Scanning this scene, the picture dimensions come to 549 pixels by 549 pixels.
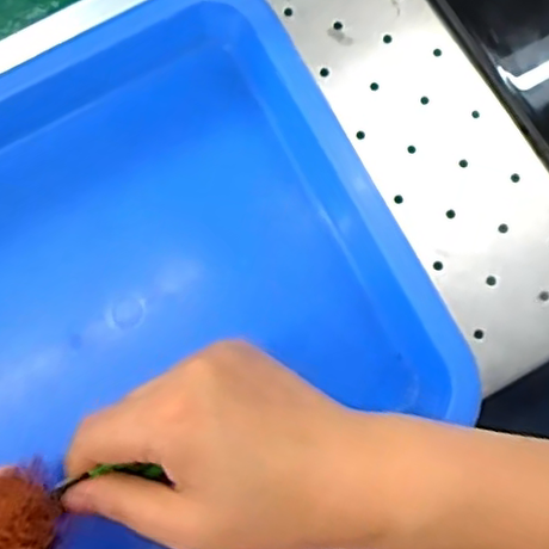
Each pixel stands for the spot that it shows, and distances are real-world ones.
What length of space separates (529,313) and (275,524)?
185 mm

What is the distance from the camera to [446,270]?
390 millimetres

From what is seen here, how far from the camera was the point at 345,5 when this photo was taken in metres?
0.399

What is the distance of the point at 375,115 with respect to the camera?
39.5 centimetres

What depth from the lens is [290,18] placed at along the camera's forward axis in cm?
39.7

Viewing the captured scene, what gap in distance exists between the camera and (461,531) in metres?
0.288

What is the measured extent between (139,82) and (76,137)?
0.045m

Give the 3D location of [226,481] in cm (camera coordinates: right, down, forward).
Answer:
(-1.7, 7.0, 26.9)

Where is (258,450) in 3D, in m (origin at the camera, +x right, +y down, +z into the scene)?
(-0.006, 0.060, 0.272)

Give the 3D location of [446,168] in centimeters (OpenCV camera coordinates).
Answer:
(9.0, -5.6, 39.3)

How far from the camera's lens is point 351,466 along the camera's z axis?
281 millimetres

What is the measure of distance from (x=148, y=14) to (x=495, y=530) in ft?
0.901

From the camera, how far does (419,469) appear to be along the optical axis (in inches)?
11.43

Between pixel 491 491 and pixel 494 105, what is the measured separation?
0.661 ft

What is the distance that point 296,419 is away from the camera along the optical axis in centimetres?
28.4

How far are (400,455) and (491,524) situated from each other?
1.58 inches

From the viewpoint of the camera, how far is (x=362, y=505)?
0.919ft
